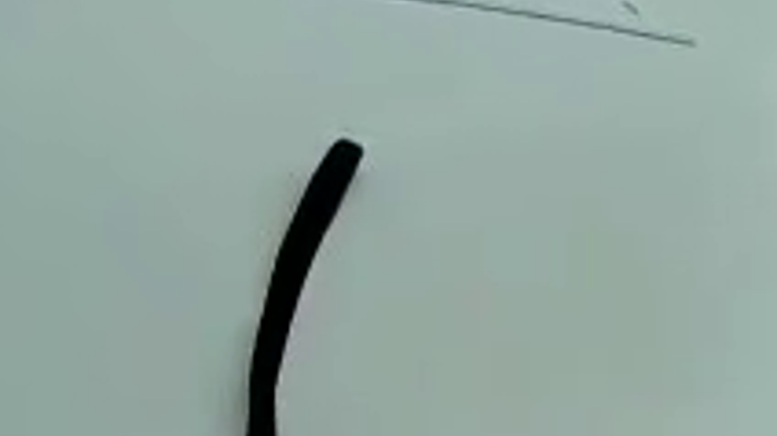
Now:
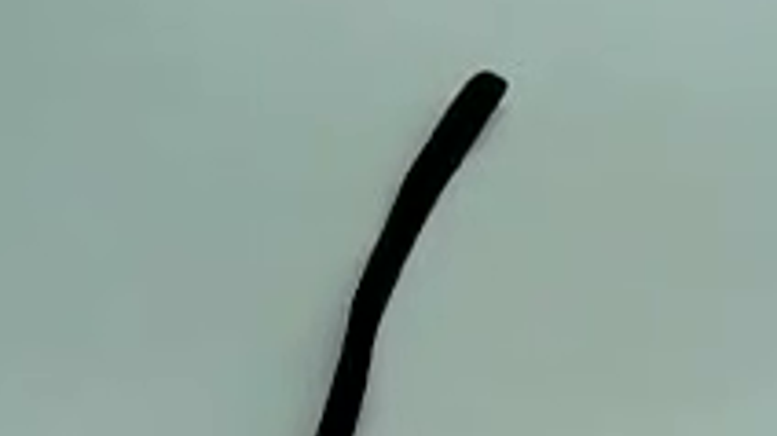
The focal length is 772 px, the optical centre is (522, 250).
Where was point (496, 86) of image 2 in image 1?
[353, 152]
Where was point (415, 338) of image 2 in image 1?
[314, 395]
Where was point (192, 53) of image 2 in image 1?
[63, 137]
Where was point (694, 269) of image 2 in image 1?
[558, 303]
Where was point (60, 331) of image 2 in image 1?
out of view
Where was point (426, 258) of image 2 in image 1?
[312, 319]
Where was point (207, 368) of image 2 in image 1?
out of view
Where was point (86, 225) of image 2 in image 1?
out of view
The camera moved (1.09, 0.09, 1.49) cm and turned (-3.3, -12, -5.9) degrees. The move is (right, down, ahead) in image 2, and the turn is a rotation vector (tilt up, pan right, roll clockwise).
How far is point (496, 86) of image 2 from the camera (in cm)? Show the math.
In image 1: (353, 152)
Lens distortion: small
Corrected for the turn = (353, 152) rotated by (3.3, 12, 5.9) degrees = (529, 101)
Parallax in x = 529 - 496 = 33 px
Pixels from centre = 529 - 522 = 7 px
Depth = (focal length * move right - pixels from centre * move ahead) / parallax = (772 * 1.09 - 7 * 1.49) / 33 = (841.48 - 10.43) / 33 = 831.05 / 33 = 25.2 cm
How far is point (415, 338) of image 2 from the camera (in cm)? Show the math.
In image 1: (314, 395)
Lens distortion: too large to triangulate
Depth ≈ 19.2 cm
